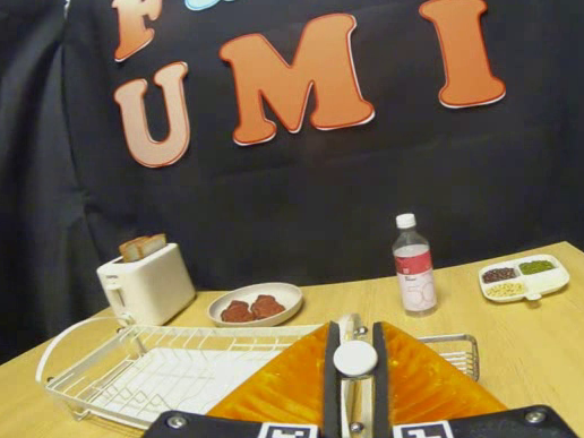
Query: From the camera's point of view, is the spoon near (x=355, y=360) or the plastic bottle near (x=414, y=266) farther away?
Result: plastic bottle
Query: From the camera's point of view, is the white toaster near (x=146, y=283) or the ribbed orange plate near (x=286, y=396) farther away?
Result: white toaster
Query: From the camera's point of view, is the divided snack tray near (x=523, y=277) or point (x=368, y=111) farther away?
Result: point (x=368, y=111)
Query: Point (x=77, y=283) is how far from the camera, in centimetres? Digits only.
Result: 106.9
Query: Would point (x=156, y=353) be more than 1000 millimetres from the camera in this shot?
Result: No
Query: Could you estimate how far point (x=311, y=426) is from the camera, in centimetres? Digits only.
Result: 7.4
